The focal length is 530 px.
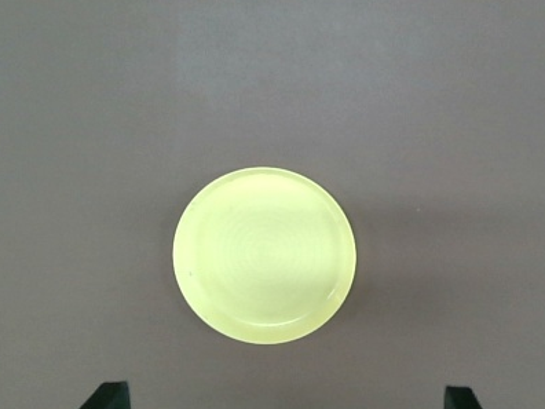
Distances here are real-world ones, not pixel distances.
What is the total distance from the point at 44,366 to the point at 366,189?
0.400m

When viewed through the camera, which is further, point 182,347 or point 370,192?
point 182,347

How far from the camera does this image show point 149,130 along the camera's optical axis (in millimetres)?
551

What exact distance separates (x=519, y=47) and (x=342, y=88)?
0.593 feet

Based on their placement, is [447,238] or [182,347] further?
[182,347]

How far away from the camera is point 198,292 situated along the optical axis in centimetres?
56.7

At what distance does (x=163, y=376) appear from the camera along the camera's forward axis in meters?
0.596

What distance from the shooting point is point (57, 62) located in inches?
21.57

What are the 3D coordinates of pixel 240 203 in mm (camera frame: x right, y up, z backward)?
(-32, 1, -547)

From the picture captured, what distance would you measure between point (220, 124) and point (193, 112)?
3.0 cm

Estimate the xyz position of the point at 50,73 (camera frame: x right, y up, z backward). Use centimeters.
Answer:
(-21.9, 13.0, -55.0)

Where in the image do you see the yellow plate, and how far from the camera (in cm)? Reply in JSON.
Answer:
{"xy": [264, 256], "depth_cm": 55.7}

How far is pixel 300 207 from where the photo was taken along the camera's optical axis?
54.3 cm

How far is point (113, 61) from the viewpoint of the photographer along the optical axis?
0.542 meters

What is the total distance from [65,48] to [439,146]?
1.262 feet

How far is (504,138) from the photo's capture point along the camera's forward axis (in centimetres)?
51.9

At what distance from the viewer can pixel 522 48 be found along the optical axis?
0.503 metres
